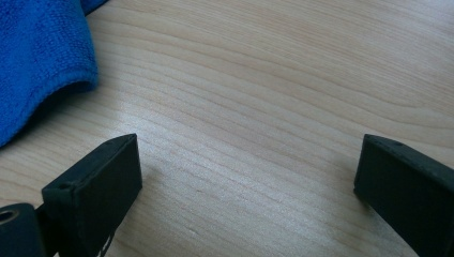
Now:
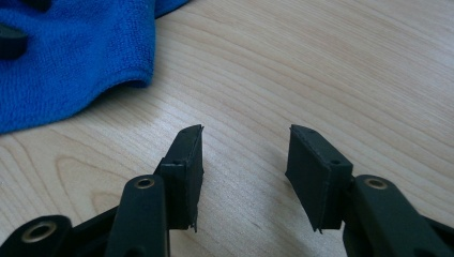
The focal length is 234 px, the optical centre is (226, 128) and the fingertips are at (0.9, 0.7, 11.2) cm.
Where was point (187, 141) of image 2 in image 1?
[101, 156]
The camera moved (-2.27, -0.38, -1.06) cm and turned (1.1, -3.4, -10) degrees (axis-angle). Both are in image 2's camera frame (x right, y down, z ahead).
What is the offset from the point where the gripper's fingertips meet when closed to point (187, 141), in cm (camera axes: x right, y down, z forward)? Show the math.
In image 1: (101, 156)
Lens distortion: small
Corrected for the turn = (101, 156) rotated by (-1.1, 3.4, 10) degrees = (115, 139)
Parallax in x = 115 − 187 = -72 px
Pixels from centre = 115 − 226 = -111 px
Depth = (focal length × move right − pixels from centre × move ahead) / parallax = (234 × (-2.27) − (-111) × (-1.06)) / (-72) = (-531.18 − 117.66) / (-72) = -648.84 / (-72) = 9.0 cm
Right of the camera = (x − centre x) × depth / focal length = (187 − 226) × 9.0 / 234 = -1.5 cm
Down from the camera = (y − centre y) × depth / focal length = (141 − 128) × 9.0 / 234 = 0.5 cm
From the fingertips = (right, down, depth) − fingertips = (-1.5, 0.5, 9.0) − (0.9, 0.7, 11.2) = (-2.4, -0.2, -2.2) cm
Between the fingers? maybe
